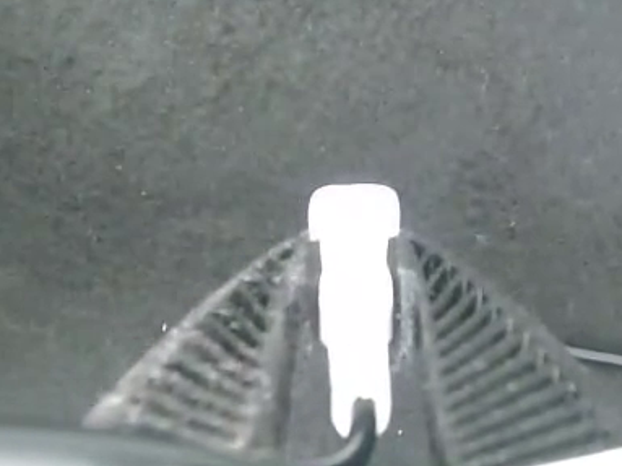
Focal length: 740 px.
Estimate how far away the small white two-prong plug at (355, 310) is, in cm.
13.2
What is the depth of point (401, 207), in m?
0.185
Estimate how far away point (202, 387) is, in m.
0.094
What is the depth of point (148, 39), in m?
0.176
